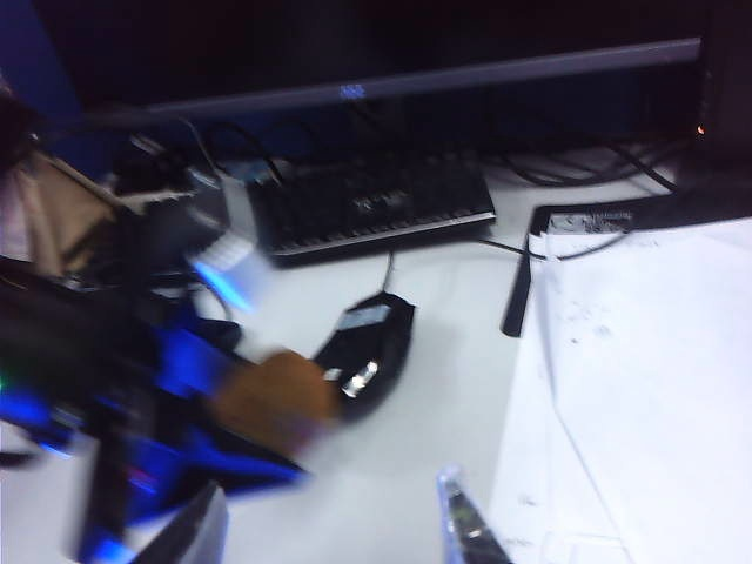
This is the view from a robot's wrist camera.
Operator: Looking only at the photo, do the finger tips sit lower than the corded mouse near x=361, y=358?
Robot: Yes.
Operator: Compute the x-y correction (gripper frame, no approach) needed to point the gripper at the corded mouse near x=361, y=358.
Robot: Left: 0.010 m, then down: 0.147 m.
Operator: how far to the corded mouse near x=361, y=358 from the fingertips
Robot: About 0.257 m.
